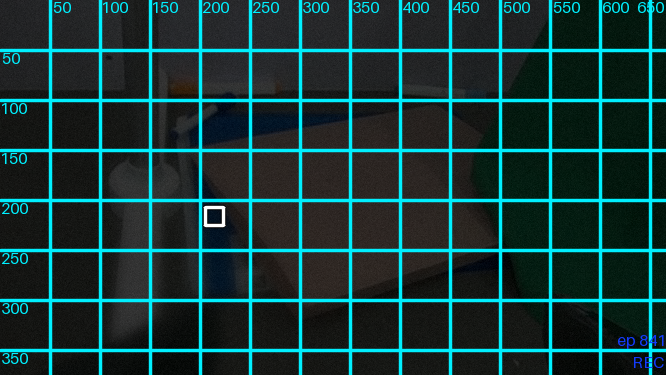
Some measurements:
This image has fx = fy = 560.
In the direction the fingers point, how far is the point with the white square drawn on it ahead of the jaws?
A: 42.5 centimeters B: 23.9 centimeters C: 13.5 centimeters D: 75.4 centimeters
B: 23.9 centimeters
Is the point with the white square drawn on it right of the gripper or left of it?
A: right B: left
B: left
